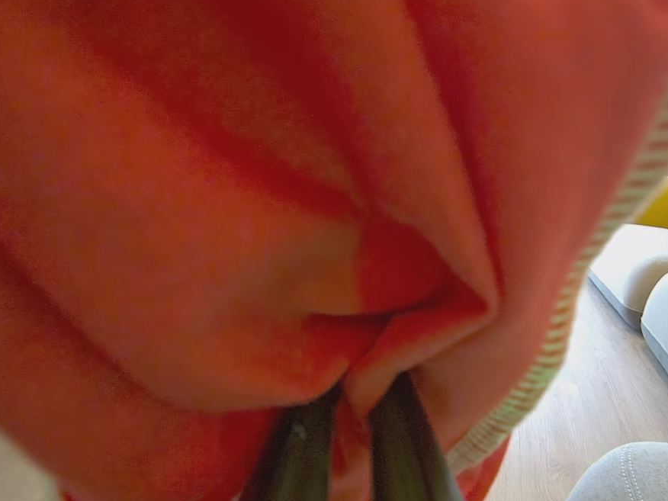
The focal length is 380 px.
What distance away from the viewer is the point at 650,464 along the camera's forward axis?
1.261ft

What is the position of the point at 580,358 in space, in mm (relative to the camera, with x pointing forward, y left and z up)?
(1244, -842, -368)

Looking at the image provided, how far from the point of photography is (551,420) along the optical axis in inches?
37.06

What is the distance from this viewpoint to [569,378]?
112.2 cm

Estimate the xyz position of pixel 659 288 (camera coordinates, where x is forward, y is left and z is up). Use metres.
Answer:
(1.204, -1.094, -0.129)

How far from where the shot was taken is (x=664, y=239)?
1562 mm

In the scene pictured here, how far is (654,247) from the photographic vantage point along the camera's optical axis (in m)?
1.436

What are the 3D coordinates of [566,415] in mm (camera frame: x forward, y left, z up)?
(960, -613, -437)

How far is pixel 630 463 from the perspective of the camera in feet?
1.309

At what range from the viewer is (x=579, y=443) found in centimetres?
87.0

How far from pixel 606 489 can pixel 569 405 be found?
73.1 cm

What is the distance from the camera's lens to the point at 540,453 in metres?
0.838

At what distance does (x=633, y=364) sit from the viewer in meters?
1.210
